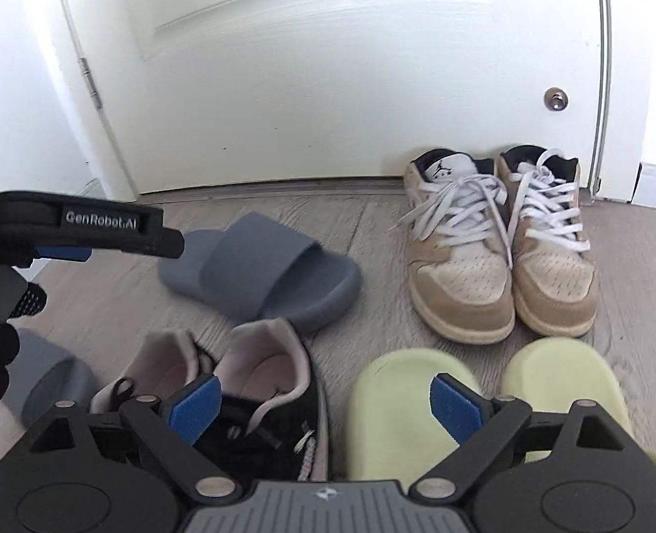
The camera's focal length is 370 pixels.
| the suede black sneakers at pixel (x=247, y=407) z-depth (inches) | 7.6 |
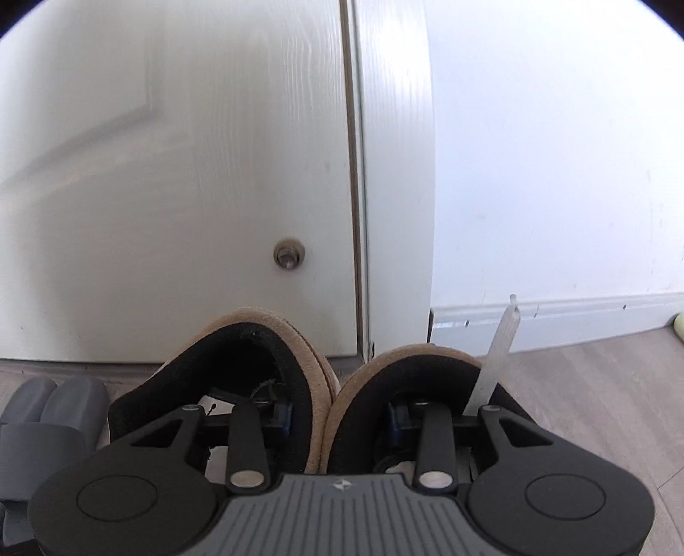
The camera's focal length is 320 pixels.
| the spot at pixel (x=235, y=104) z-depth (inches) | 9.0 |
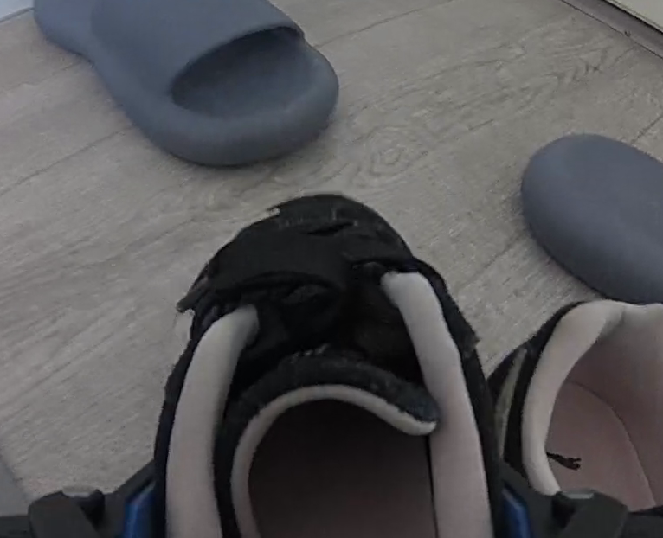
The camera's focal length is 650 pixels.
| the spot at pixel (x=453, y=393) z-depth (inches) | 4.4 |
